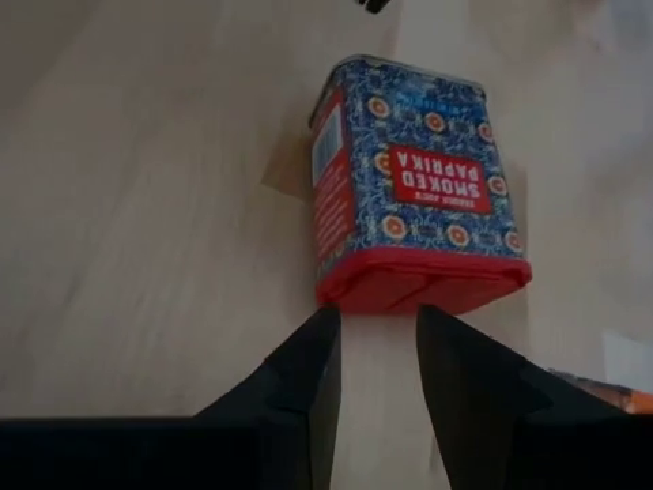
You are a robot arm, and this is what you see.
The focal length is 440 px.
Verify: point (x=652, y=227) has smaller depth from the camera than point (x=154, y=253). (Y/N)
N
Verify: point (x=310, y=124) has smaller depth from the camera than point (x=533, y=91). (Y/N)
Y
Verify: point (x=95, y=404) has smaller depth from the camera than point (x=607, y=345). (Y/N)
Y
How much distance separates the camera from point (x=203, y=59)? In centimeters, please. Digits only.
18.8
